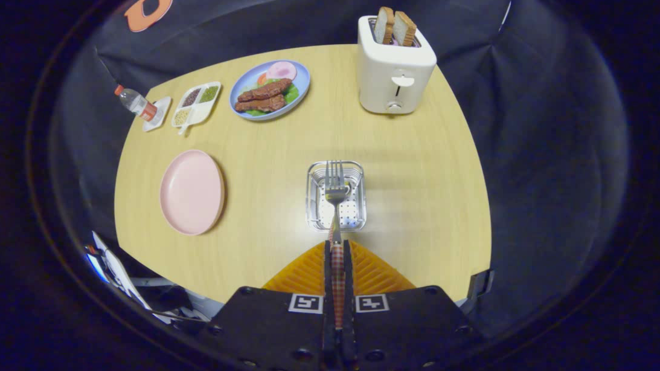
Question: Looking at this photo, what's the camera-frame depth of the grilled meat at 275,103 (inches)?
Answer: 15.2 in.

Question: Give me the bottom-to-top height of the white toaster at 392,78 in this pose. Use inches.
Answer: 6.9 in.

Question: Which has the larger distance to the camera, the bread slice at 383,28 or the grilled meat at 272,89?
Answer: The grilled meat.

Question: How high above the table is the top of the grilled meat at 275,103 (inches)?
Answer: 1.6 in.

